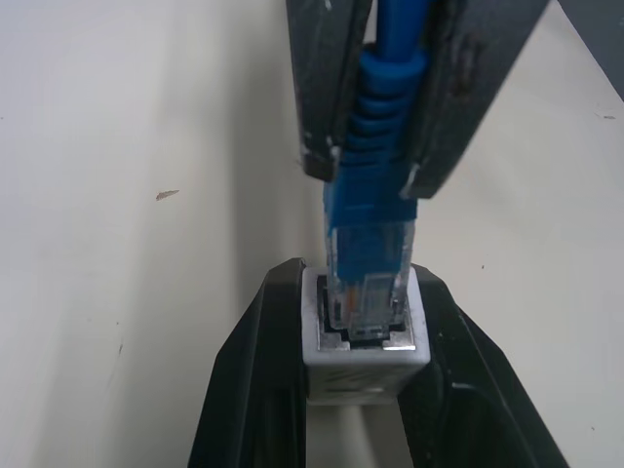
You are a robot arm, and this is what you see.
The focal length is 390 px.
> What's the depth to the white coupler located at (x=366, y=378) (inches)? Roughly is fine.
3
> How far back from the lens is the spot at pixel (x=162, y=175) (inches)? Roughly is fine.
5
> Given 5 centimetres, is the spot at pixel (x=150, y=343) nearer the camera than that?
no
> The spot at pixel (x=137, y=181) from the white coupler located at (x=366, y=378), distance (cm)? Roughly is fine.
10
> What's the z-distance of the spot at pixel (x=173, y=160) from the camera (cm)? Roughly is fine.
13
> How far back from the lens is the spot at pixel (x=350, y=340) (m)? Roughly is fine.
0.06
